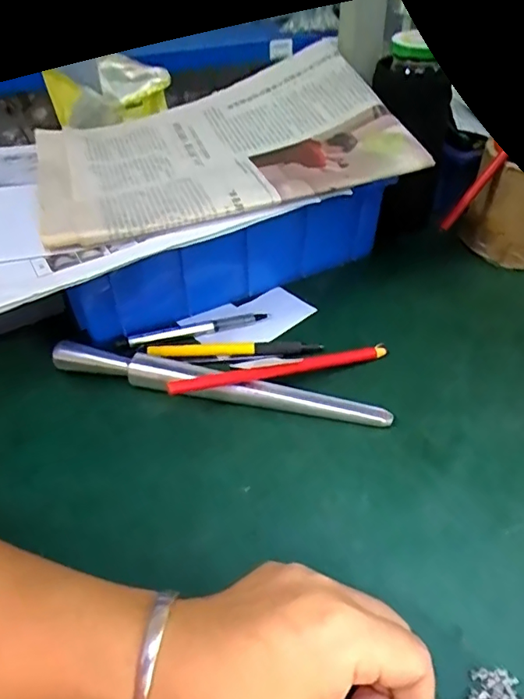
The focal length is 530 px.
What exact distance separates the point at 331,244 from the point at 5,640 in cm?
35.5

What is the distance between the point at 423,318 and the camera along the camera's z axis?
42.5cm

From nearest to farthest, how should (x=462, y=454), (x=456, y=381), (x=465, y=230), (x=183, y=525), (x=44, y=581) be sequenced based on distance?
(x=44, y=581), (x=183, y=525), (x=462, y=454), (x=456, y=381), (x=465, y=230)

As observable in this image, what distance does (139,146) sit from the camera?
44.5cm

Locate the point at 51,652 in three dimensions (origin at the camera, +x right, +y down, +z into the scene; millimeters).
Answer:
(-81, 117, 204)

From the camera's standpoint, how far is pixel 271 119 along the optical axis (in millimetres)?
434

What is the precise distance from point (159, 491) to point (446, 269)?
31.0 cm

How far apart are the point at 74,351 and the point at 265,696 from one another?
274 millimetres

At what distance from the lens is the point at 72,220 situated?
37.9 cm

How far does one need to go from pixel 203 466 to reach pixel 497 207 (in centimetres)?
32.6

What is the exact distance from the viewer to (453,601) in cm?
27.0

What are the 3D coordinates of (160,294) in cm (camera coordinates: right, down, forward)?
(-7.6, -4.1, 39.6)

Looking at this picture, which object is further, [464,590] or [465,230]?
[465,230]

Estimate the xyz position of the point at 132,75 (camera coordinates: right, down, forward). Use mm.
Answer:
(-291, -618, 1191)

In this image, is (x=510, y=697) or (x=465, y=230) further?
(x=465, y=230)

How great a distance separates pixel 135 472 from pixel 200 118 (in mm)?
297

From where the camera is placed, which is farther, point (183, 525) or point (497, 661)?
point (183, 525)

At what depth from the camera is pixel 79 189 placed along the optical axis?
0.36 meters

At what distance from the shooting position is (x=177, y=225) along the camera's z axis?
1.156ft

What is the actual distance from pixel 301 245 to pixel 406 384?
5.59 inches

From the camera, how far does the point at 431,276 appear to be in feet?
1.51

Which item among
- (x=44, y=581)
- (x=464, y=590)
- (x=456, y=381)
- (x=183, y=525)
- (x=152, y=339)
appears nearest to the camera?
(x=44, y=581)

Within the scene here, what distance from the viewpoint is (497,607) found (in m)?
0.27
